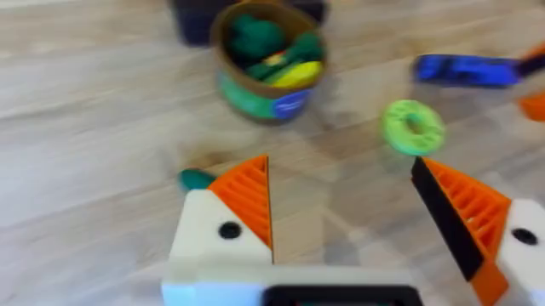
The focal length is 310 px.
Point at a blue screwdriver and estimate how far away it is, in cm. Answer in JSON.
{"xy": [464, 70], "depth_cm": 50.4}
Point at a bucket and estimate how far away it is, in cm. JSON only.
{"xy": [265, 72], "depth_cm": 37.7}
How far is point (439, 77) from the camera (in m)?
0.512
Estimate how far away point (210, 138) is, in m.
0.407
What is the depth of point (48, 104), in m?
0.385
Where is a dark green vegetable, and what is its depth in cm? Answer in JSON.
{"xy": [196, 178], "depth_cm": 35.2}
